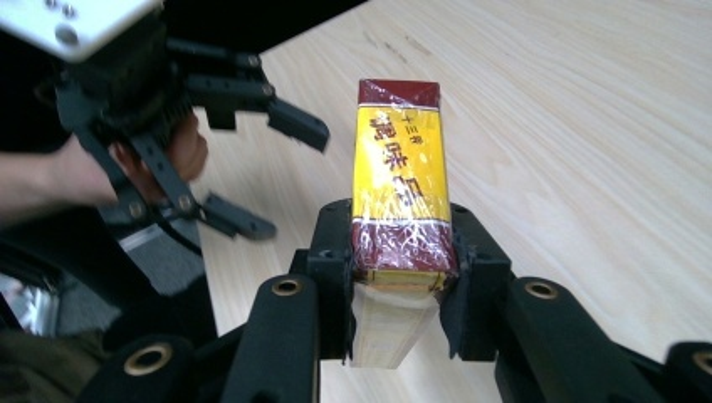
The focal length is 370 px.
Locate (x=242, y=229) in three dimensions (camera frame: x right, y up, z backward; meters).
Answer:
(-0.058, -0.014, -0.187)

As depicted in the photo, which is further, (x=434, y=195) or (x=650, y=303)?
(x=650, y=303)

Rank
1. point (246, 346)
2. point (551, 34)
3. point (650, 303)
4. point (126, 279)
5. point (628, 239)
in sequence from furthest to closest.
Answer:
point (126, 279)
point (551, 34)
point (628, 239)
point (650, 303)
point (246, 346)

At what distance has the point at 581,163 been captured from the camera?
0.27 m

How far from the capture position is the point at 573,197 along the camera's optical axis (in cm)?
25.8

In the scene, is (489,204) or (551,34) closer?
(489,204)

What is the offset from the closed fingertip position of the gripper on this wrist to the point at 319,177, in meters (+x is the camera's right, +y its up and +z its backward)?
(-0.041, 0.028, -0.220)

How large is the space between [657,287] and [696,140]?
0.12 meters

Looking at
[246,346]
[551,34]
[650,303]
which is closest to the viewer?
[246,346]

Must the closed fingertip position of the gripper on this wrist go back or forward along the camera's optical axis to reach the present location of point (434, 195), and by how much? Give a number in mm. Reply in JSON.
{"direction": "back", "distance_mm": 28}

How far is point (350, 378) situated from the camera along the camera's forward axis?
22.6 centimetres

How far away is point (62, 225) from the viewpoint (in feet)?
1.37

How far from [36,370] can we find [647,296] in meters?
0.48

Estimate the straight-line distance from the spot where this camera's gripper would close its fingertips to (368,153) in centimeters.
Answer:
2.9

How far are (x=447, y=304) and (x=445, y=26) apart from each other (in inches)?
16.29

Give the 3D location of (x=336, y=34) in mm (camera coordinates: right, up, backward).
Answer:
(-25, 218, -476)

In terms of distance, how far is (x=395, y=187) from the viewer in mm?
86

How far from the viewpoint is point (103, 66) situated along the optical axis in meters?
0.17

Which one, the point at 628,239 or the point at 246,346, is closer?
the point at 246,346

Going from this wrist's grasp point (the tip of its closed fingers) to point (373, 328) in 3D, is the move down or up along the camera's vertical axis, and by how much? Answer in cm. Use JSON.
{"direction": "down", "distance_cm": 3.0}

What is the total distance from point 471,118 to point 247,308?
0.25m

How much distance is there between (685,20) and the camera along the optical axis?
32.7 cm

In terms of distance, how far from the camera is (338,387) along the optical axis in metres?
0.22

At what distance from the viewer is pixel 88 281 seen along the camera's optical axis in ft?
1.59

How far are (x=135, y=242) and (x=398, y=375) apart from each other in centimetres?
117.5

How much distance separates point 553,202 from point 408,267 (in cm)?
22.6

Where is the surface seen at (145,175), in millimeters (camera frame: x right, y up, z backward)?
(-117, 14, -202)
